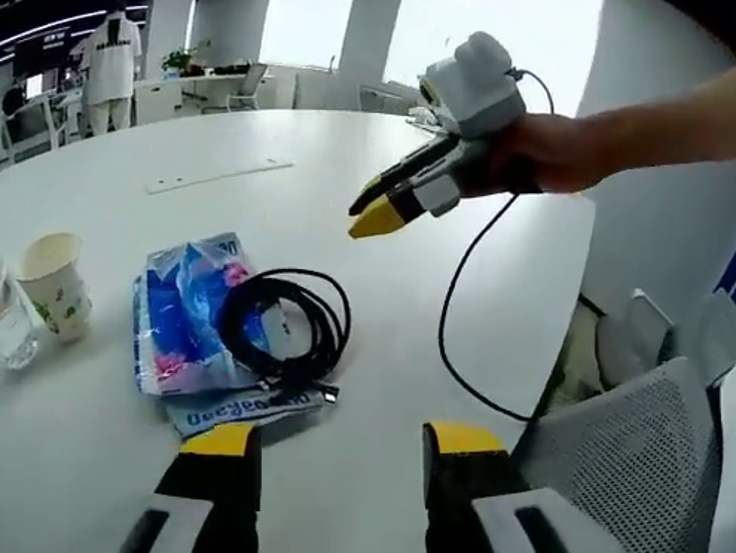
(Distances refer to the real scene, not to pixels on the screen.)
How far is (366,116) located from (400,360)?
1.290 m

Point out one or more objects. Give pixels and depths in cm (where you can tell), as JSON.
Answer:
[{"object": "blue plastic packet", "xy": [177, 333], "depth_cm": 20.5}, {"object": "flat white strip", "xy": [214, 174], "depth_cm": 49.1}, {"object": "black coiled cable", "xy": [281, 326]}, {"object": "paper cup", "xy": [55, 283]}, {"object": "grey mesh chair", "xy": [616, 455]}, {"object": "white round table", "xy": [348, 278]}]

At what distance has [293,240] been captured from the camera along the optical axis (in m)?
0.381

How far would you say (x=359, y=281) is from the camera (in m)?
0.345

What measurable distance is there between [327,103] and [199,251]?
172.6 centimetres

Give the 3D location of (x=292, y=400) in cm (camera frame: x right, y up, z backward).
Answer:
(-5.3, -8.8, -20.5)

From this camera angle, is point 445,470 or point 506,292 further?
point 506,292

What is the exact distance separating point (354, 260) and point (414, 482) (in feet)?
0.839

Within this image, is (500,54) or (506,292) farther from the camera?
(506,292)

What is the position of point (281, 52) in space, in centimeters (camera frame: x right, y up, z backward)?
(-107.5, 301.6, -329.8)

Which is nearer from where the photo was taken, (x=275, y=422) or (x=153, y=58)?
(x=275, y=422)

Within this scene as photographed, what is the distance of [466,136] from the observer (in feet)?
0.707

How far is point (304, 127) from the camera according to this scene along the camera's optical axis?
0.889m

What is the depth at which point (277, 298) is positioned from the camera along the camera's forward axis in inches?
10.88

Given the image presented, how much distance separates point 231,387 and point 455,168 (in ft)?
0.730

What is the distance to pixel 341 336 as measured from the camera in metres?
0.266

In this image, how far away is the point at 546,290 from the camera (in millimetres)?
441

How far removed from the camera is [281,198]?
0.463 meters
